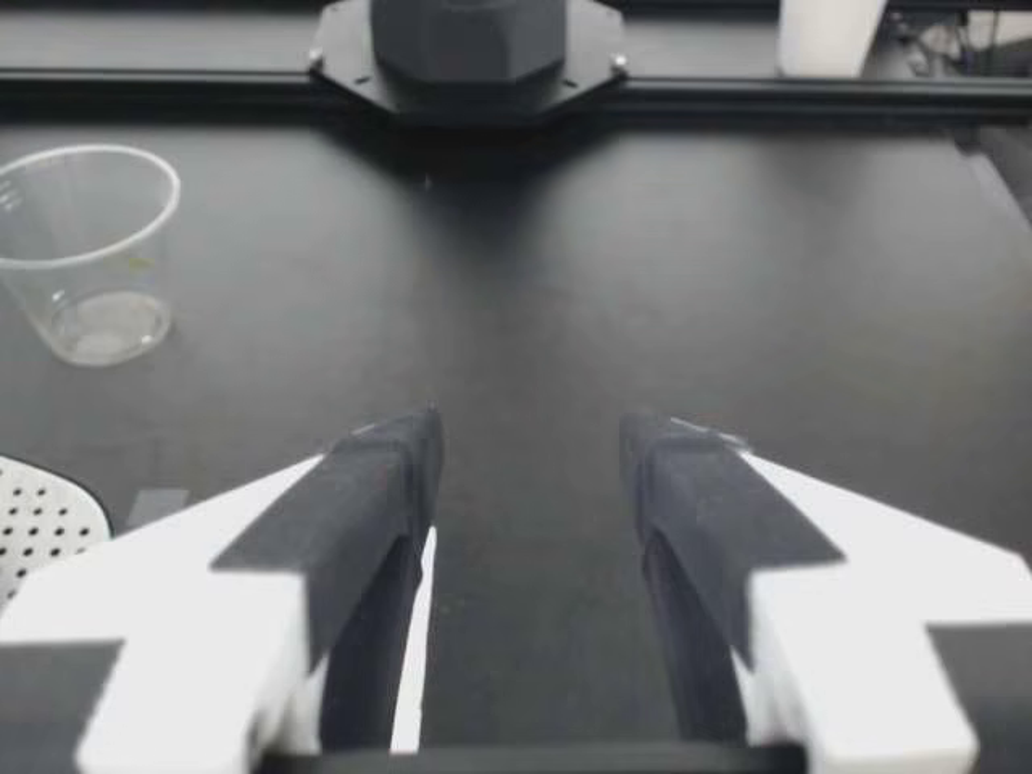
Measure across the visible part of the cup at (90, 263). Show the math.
Real span ~ 10.0 cm
Edges: (90, 145), (90, 365)
Span in the image = 365 - 145 = 220 px
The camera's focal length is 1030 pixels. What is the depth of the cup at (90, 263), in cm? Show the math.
Depth = focal length * real span / span in the image = 1030 * 10.0 / 220 = 46.8 cm
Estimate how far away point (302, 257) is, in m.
0.53
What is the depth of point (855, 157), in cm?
60.9
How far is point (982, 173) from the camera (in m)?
0.60
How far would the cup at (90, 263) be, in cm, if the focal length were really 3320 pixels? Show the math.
Depth = focal length * real span / span in the image = 3320 * 10.0 / 220 = 150.9 cm
